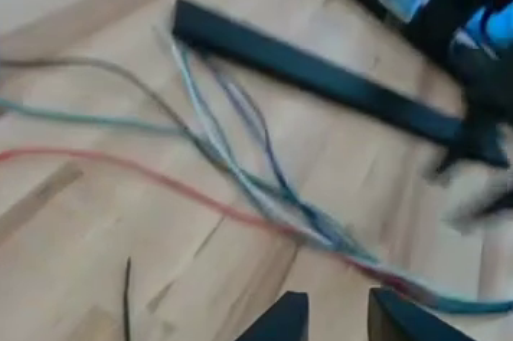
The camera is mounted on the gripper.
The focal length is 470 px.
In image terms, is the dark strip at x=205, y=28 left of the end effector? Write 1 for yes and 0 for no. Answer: 1
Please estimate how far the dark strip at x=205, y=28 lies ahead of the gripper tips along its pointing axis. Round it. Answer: 33 centimeters
